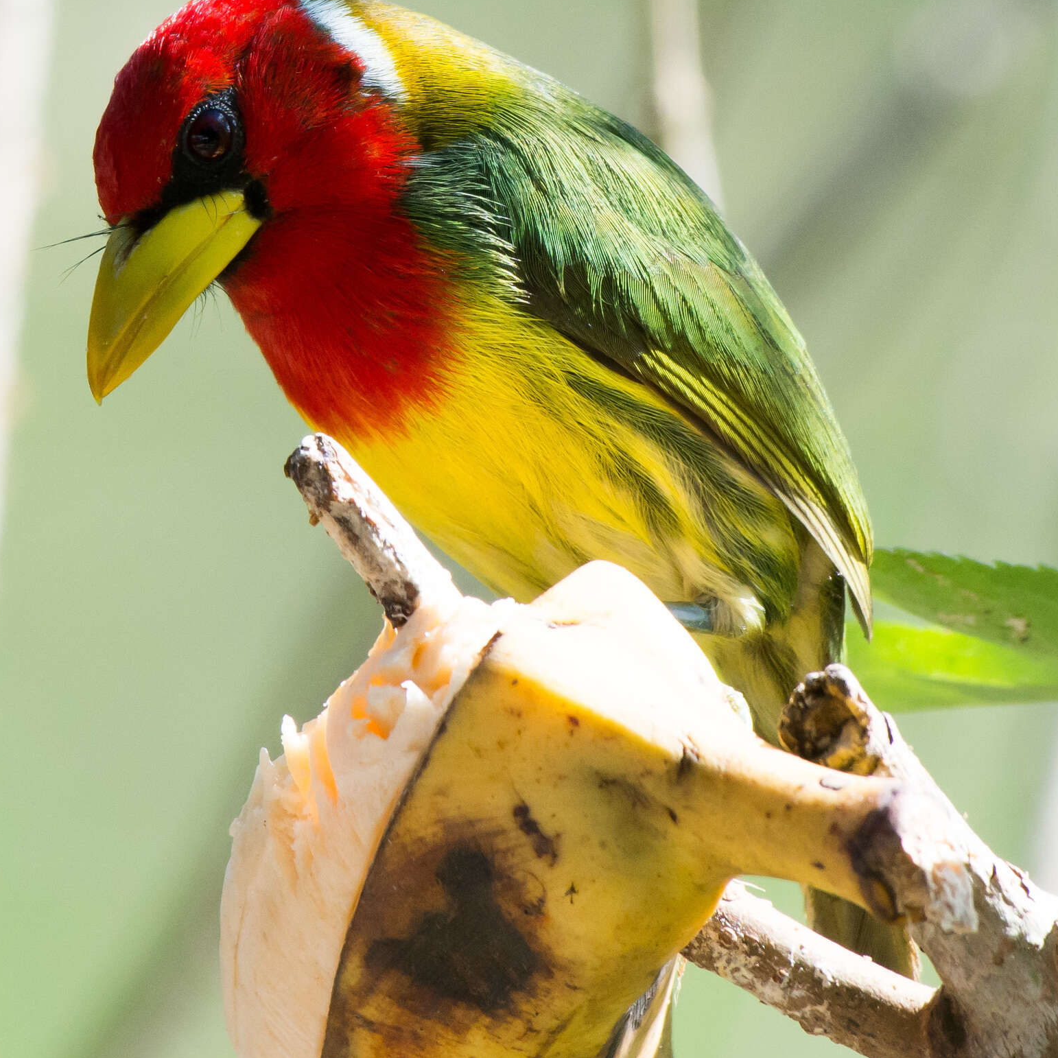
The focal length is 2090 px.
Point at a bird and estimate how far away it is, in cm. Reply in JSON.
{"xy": [489, 321], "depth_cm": 21.2}
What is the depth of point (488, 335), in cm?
21.2
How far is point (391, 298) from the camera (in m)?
0.21
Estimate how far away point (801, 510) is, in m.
0.22
